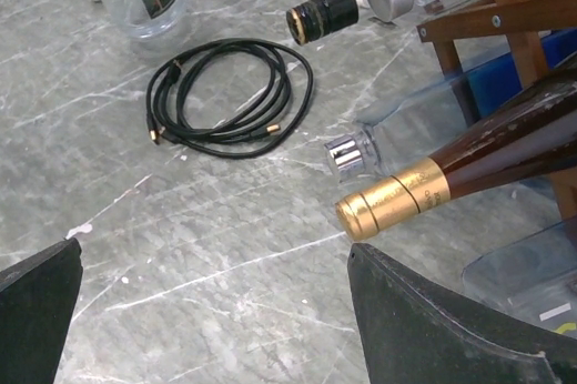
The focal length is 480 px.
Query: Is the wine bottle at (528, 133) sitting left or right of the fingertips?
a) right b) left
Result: a
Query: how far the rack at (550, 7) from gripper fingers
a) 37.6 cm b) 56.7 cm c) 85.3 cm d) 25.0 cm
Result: d
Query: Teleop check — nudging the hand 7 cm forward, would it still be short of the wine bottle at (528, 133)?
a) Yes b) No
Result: a
